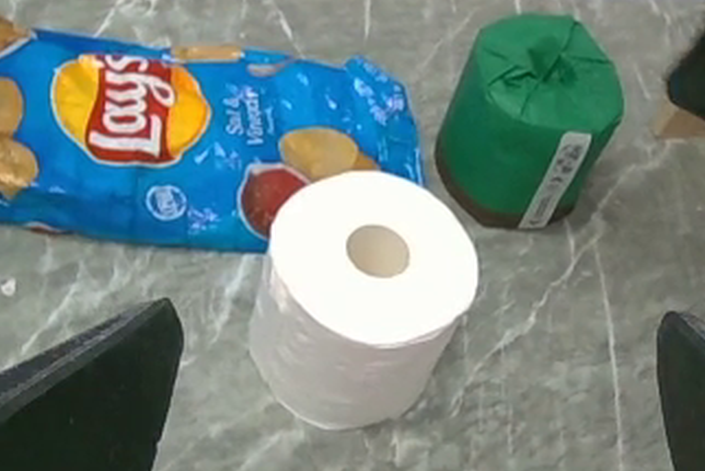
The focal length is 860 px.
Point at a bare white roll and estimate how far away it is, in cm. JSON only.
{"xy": [371, 274], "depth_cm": 46.9}
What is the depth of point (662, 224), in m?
0.682
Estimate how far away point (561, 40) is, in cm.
59.5
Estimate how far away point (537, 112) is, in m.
0.550
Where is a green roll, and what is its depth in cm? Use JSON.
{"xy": [530, 121], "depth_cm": 54.5}
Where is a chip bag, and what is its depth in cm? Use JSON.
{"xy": [84, 134], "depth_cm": 52.3}
